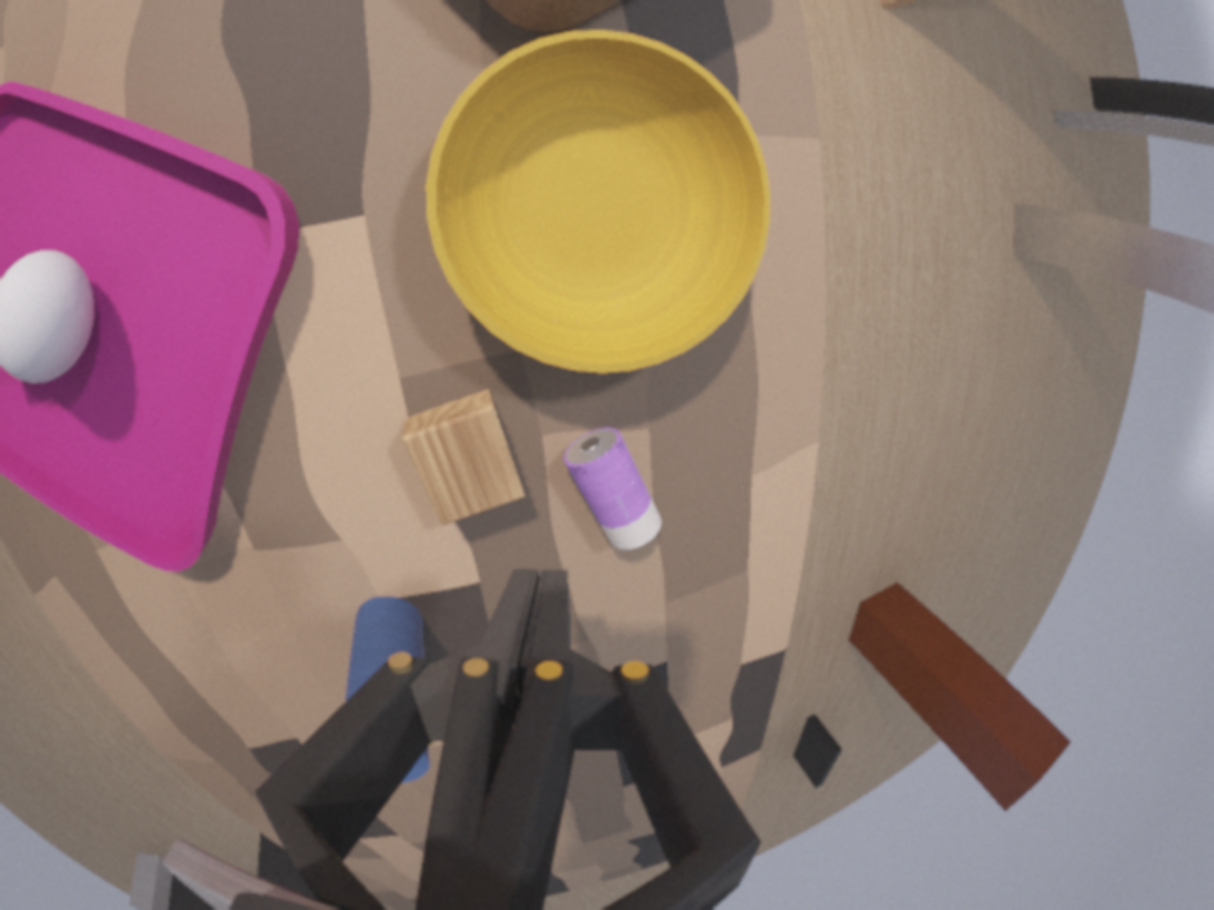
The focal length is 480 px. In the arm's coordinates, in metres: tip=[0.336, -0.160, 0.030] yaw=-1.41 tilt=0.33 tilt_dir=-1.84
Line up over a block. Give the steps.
Block: pixel (461, 457)
Going straight down, the gripper lands at: (507, 475)
Gap right in the picture ≈ -0.016 m
Gap up in the picture ≈ 0.011 m
Picture right, in the arm's axes = (cos(yaw), sin(yaw)) = (cos(-1.41), sin(-1.41)) = (0.160, -0.987)
Picture up, in the arm's axes = (-sin(yaw), cos(yaw)) = (0.987, 0.160)
Move = gap right × picture right + gap up × picture up = -0.016 × (0.160, -0.987) + 0.011 × (0.987, 0.160) = (0.008, 0.018) m
Target = tip + move = (0.336, -0.160) + (0.008, 0.018) = (0.344, -0.142) m
Distance to move = √(0.008² + 0.018²) = 0.01970 m
Lined up to begin with (within 0.02 m)? 0.01970 < 0.02, so yes
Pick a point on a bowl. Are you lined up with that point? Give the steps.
Bowl: pixel (598, 201)
Going straight down, the gripper lands at: (507, 475)
Gap right in the picture ≈ 0.044 m
Gap up in the picture ≈ 0.101 m
Picture right, in the arm's axes = (cos(yaw), sin(yaw)) = (cos(-1.41), sin(-1.41)) = (0.160, -0.987)
Picture up, in the arm's axes = (-sin(yaw), cos(yaw)) = (0.987, 0.160)
Move = gap right × picture right + gap up × picture up = 0.044 × (0.160, -0.987) + 0.101 × (0.987, 0.160) = (0.107, -0.027) m
Target = tip + move = (0.336, -0.160) + (0.107, -0.027) = (0.443, -0.187) m
Distance to move = √(0.107² + (-0.027)²) = 0.110 m
Lined up (within 0.02 m)? 0.110 ≥ 0.02, so no
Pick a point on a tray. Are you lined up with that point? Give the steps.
Tray: pixel (145, 319)
Going straight down, the gripper lands at: (507, 475)
Gap right in the picture ≈ -0.149 m
Gap up in the picture ≈ 0.083 m
Picture right, in the arm's axes = (cos(yaw), sin(yaw)) = (cos(-1.41), sin(-1.41)) = (0.160, -0.987)
Picture up, in the arm's axes = (-sin(yaw), cos(yaw)) = (0.987, 0.160)
Move = gap right × picture right + gap up × picture up = -0.149 × (0.160, -0.987) + 0.083 × (0.987, 0.160) = (0.058, 0.160) m
Target = tip + move = (0.336, -0.160) + (0.058, 0.160) = (0.394, 0.000) m
Distance to move = √(0.058² + 0.160²) = 0.170 m
Lined up (within 0.02 m)? 0.170 ≥ 0.02, so no
